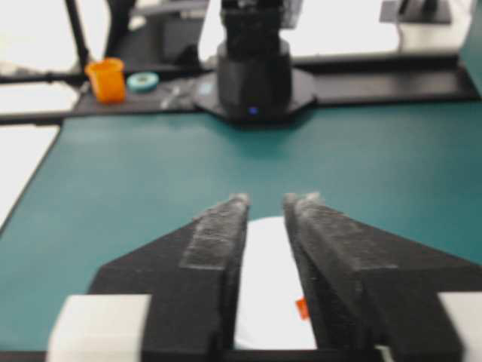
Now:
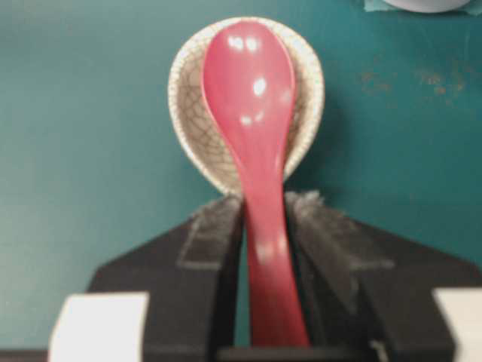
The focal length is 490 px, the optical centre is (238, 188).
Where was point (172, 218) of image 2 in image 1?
out of view
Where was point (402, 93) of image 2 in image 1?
out of view
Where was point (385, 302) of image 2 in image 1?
on the gripper
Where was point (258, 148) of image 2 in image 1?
out of view
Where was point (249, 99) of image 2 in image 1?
out of view
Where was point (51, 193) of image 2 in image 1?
out of view
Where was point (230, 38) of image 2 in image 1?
out of view
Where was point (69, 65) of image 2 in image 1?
out of view
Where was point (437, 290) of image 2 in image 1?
on the gripper
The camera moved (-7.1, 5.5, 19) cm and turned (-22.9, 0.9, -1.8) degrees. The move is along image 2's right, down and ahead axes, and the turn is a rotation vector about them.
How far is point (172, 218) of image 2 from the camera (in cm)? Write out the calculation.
In image 1: out of view, so can't triangulate
Estimated depth ≈ 20.6 cm
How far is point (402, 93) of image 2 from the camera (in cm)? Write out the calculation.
In image 1: out of view, so can't triangulate
Estimated depth ≈ 24.3 cm
